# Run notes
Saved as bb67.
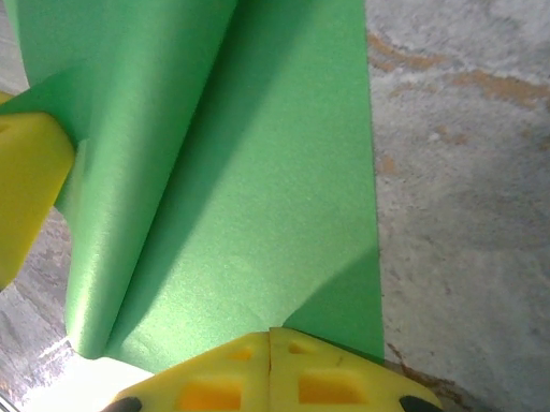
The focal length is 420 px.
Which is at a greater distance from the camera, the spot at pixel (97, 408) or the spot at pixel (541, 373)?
The spot at pixel (97, 408) is deeper.

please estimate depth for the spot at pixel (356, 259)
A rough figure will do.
Roughly 7 centimeters from the viewpoint.

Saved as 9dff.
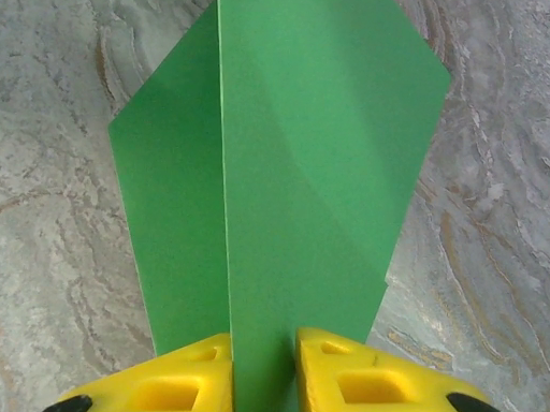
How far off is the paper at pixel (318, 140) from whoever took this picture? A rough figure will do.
That's 11 centimeters.

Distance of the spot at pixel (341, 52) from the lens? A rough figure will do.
Roughly 12 centimeters from the viewpoint.

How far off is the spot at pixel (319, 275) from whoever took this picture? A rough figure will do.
Looks like 11 centimeters.

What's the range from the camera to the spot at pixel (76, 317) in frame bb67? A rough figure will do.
It's about 13 centimeters away.

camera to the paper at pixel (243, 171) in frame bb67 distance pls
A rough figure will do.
I'd estimate 8 centimeters.

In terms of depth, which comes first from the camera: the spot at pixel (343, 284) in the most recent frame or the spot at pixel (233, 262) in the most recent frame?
Should be the spot at pixel (233, 262) in the most recent frame.

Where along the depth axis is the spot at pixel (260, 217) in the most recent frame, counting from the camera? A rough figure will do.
9 centimeters from the camera.

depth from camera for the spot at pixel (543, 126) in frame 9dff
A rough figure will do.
Somewhere near 18 centimeters.

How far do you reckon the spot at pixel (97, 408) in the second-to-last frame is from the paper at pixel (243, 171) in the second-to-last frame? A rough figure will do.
roughly 15 centimeters

